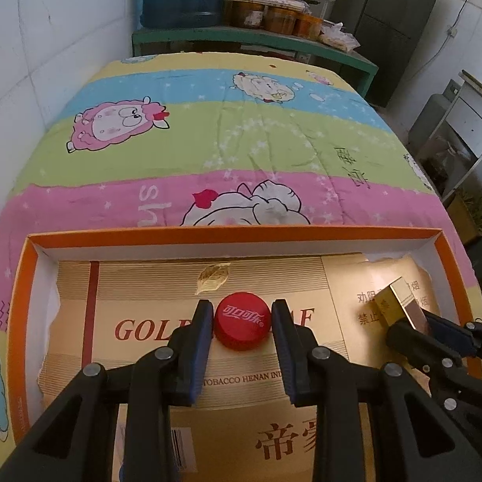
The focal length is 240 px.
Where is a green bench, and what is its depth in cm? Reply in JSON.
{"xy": [259, 41], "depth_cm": 53.9}
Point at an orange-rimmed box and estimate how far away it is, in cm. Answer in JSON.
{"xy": [231, 233], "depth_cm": 12.9}
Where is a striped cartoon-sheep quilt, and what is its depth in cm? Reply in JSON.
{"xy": [247, 138], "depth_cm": 21.9}
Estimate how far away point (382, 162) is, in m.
0.247
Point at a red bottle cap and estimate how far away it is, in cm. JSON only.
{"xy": [243, 326], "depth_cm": 11.6}
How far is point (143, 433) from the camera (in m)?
0.042
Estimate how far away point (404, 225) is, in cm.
19.8
